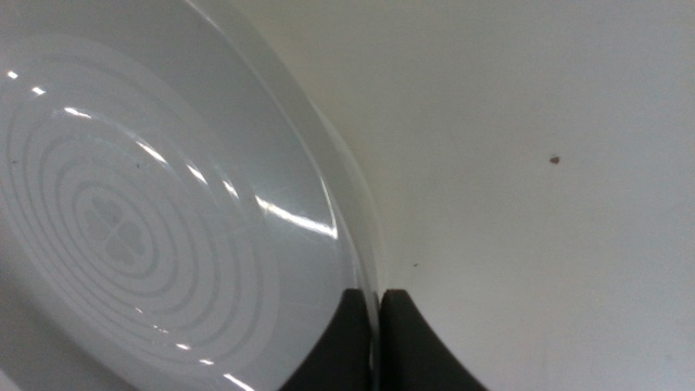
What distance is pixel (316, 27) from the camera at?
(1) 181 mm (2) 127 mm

(1) 181 mm

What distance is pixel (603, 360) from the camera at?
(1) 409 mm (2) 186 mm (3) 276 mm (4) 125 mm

(2) 186 mm

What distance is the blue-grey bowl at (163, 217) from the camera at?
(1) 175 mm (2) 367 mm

(1) 175 mm

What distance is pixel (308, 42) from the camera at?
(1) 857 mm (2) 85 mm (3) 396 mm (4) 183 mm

(4) 183 mm

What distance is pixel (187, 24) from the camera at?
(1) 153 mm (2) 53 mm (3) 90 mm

(1) 153 mm

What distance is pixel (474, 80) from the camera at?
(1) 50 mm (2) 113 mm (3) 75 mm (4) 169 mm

(4) 169 mm

